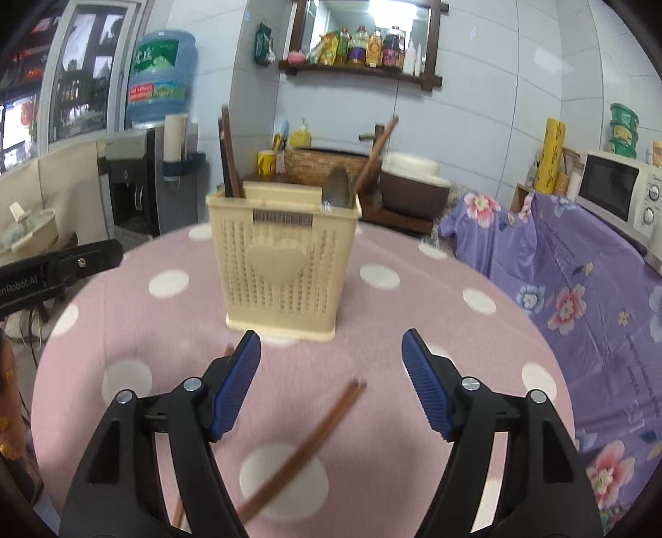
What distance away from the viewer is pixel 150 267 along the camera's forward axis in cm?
36.2

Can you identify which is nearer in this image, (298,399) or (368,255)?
(298,399)

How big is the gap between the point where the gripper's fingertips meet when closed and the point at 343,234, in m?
0.111

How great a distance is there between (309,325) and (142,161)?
0.844 meters

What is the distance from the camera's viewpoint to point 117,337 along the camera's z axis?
0.731 feet

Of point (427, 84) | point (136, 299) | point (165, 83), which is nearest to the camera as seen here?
point (136, 299)

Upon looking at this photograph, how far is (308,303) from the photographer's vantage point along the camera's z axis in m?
0.264

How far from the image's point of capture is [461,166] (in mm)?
1036

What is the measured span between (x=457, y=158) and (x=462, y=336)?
3.373 ft

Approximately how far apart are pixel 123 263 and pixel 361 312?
431 mm

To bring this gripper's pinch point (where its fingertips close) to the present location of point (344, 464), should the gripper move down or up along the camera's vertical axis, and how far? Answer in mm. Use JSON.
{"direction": "down", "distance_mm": 124}

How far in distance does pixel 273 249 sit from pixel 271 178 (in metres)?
0.903

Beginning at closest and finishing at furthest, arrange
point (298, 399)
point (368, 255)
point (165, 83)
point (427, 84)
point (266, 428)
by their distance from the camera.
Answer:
point (266, 428) < point (298, 399) < point (368, 255) < point (165, 83) < point (427, 84)

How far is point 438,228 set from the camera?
29.80 inches

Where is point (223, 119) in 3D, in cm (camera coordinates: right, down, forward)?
(-11.1, -15.2, 21.3)

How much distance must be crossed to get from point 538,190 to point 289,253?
3.770 feet

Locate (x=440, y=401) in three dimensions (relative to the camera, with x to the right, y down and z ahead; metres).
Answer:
(0.036, 0.044, 0.069)

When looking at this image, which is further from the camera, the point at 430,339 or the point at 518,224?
the point at 518,224

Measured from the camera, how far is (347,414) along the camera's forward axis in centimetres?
20.6

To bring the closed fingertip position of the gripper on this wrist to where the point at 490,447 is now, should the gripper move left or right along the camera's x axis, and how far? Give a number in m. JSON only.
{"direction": "right", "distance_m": 0.041}

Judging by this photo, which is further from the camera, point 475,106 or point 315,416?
point 475,106

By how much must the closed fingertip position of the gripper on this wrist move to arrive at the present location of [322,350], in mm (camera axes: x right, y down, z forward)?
(-10, 56, 145)

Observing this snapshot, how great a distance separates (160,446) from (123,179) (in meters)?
1.003

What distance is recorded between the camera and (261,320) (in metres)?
0.279

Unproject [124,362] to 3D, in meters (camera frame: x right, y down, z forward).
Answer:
(-0.230, 0.107, 0.199)

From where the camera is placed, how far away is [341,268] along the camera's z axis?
0.240m

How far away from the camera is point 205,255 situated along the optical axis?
41.7 cm
